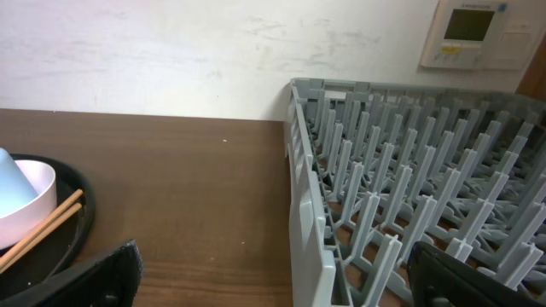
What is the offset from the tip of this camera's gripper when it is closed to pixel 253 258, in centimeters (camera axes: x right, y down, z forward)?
(-1.8, 8.0, 20.4)

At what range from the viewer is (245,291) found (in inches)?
10.47

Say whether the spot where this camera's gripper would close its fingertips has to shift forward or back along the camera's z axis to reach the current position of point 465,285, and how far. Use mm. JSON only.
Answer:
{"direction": "back", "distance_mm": 27}

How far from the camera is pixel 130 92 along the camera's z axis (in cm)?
58.7

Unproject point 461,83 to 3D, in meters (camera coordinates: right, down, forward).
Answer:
(0.418, -0.149, 0.598)

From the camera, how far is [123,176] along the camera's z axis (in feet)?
1.352

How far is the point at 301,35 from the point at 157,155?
0.352m

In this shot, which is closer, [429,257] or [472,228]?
[429,257]

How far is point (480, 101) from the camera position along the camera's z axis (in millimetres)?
553

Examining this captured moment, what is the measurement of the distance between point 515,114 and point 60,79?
2.990 feet

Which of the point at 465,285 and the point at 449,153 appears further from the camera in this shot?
the point at 449,153

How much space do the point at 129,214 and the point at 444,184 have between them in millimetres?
379

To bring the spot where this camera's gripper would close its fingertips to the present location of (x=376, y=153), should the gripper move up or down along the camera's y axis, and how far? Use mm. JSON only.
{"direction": "up", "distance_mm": 34}

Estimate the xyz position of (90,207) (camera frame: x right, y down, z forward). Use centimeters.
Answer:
(-21.8, 6.7, 33.4)

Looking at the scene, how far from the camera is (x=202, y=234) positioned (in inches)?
12.81

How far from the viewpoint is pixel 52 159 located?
40.2 centimetres

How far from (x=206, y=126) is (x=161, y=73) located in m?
0.141

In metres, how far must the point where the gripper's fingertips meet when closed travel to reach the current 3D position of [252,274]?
0.209

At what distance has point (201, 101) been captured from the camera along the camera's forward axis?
1.970 feet

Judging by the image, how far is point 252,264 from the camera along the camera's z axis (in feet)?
0.960

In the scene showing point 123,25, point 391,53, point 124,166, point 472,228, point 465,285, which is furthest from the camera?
point 391,53

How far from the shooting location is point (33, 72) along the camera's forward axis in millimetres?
560

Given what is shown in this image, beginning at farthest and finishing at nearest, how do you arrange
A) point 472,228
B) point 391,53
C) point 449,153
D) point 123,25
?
point 391,53 → point 123,25 → point 449,153 → point 472,228

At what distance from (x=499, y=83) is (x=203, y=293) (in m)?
0.717

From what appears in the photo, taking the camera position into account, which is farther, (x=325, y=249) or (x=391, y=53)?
(x=391, y=53)

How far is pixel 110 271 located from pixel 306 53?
0.546 meters

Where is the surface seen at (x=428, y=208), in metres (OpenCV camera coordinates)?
(0.149, 0.053, 0.259)
